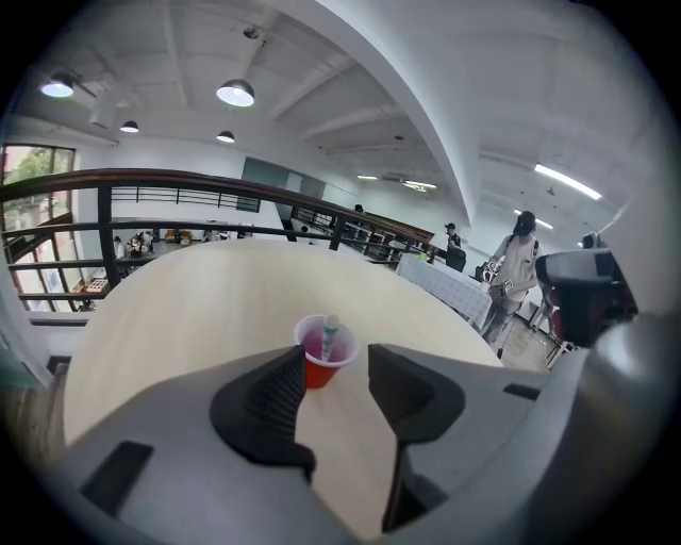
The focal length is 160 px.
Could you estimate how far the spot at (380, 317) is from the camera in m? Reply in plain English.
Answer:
Looks like 0.382 metres.
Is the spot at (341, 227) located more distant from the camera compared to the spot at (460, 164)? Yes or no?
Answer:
No.
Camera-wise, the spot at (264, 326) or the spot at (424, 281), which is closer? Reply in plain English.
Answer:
The spot at (264, 326), by the look of it.
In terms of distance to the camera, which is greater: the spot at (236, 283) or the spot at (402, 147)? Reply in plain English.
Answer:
The spot at (402, 147).
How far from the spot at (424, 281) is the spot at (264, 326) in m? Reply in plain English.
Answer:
Just about 1.578 metres.
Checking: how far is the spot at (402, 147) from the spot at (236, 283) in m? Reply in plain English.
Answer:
approx 5.300 metres
